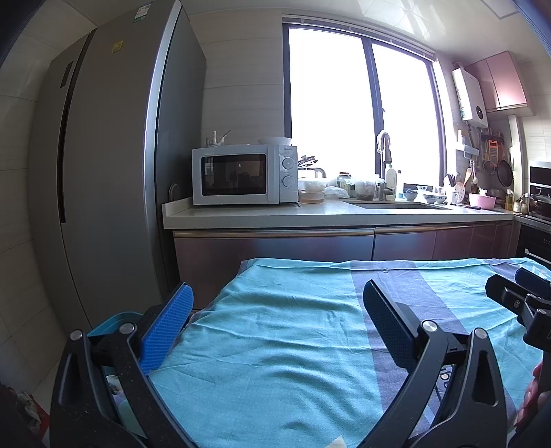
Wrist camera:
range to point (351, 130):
1318 millimeters.
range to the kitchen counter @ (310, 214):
706 millimeters.
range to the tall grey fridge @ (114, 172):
524 millimeters.
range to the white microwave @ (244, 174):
848 millimeters.
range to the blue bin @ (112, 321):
292 millimeters.
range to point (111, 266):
579 millimeters.
